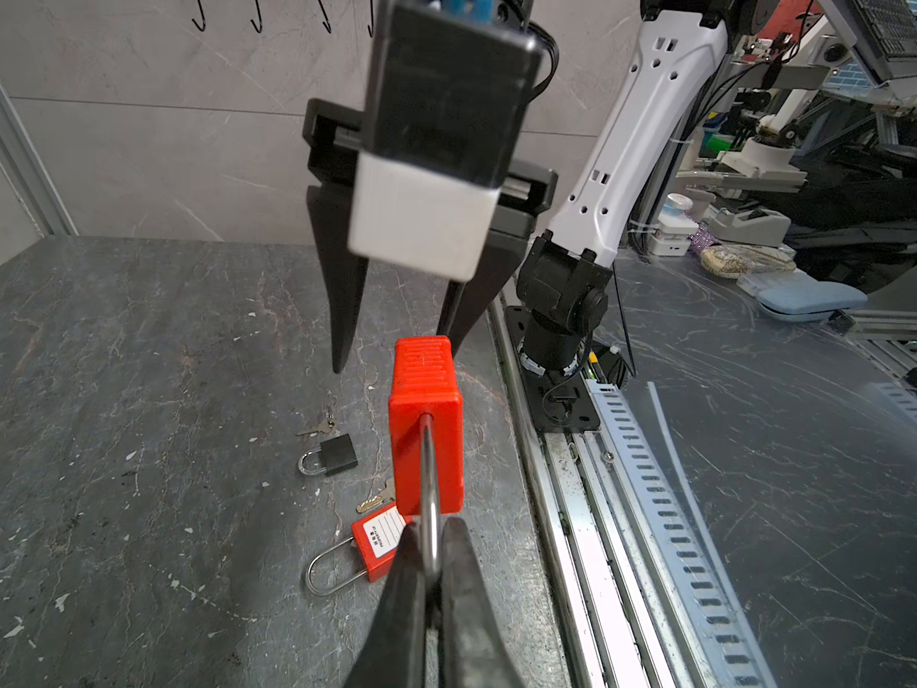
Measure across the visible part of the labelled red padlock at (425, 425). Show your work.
Physical span ≈ 2.0 cm
Edges: (389, 426), (462, 425)
Span in pixels = √((462 − 389)² + (426 − 425)²) = 73 px
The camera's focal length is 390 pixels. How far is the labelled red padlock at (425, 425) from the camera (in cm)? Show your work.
Distance from the camera = focal length × physical span ÷ span in pixels = 390 × 2.0 ÷ 73 = 10.7 cm
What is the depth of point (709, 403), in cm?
45.0
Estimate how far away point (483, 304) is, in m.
0.166
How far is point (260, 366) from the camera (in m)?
0.451
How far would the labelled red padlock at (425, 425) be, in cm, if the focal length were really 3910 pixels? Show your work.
Distance from the camera = focal length × physical span ÷ span in pixels = 3910 × 2.0 ÷ 73 = 107.1 cm
